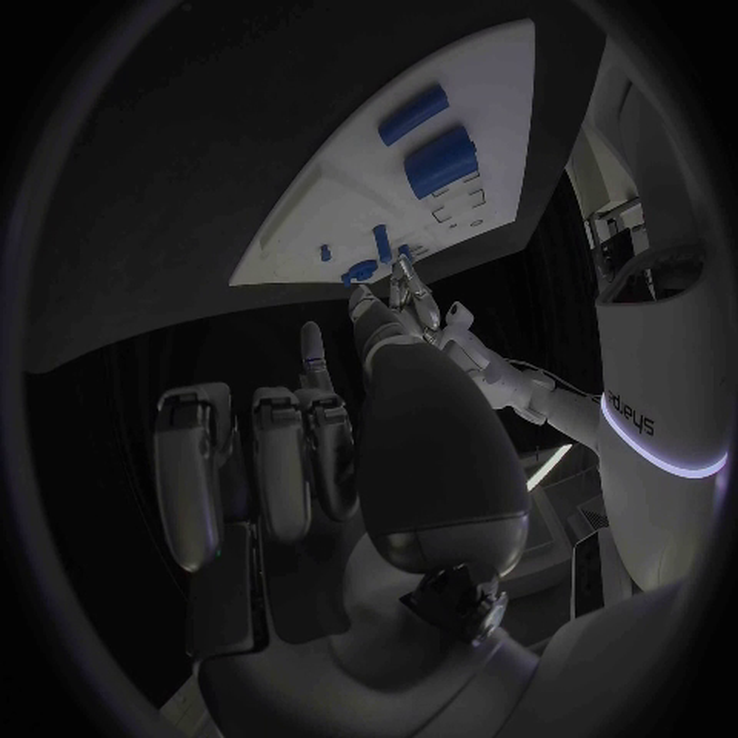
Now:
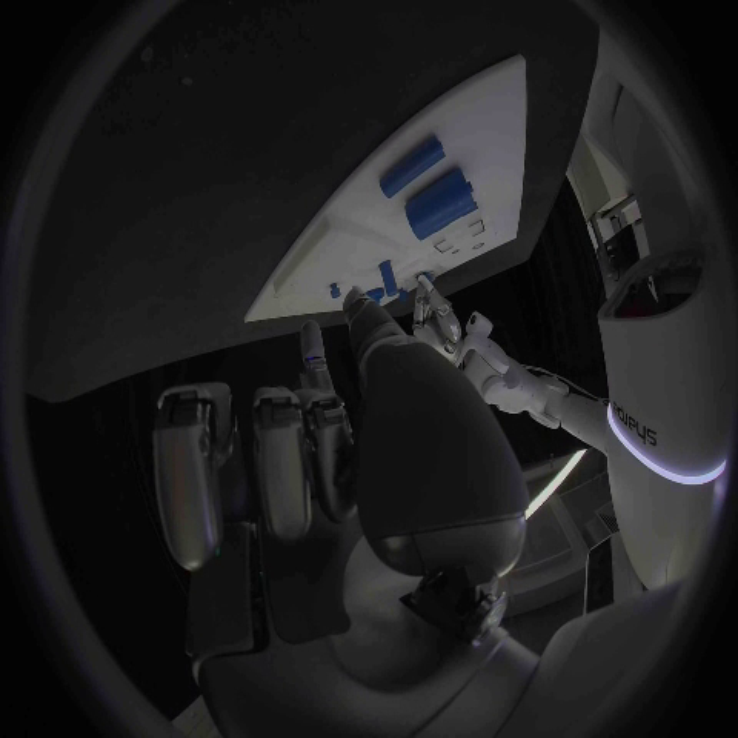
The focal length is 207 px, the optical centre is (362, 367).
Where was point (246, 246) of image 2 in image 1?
[232, 194]
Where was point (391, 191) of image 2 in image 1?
[390, 139]
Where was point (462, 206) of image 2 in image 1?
[465, 165]
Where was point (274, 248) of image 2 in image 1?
[262, 199]
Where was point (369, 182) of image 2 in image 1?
[367, 127]
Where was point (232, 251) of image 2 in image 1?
[217, 199]
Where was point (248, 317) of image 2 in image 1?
[232, 280]
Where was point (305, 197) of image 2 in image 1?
[297, 141]
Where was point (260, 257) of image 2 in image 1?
[246, 209]
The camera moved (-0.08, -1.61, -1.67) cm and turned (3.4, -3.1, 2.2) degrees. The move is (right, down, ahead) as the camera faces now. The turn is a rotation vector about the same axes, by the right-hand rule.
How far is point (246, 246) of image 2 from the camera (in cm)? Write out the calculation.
Same point in image 1: (232, 194)
Lens distortion: too large to triangulate
Depth by eye ≈ 16.1 cm
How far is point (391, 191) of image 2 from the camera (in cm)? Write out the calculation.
Same point in image 1: (390, 139)
Lens distortion: too large to triangulate
Depth by eye ≈ 13.0 cm
